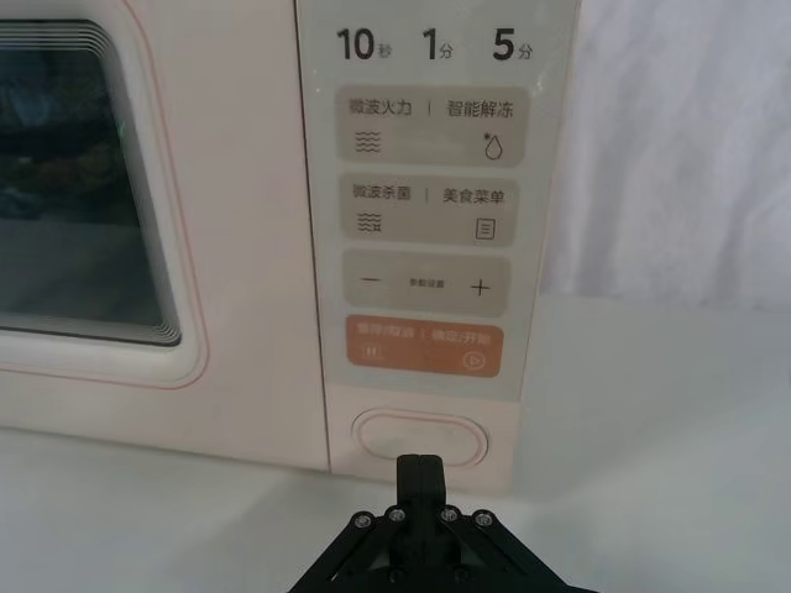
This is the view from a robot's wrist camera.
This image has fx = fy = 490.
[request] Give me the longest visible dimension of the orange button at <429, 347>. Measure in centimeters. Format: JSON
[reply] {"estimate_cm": 5.8}
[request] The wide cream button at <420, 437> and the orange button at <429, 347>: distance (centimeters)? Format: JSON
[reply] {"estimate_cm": 4.6}
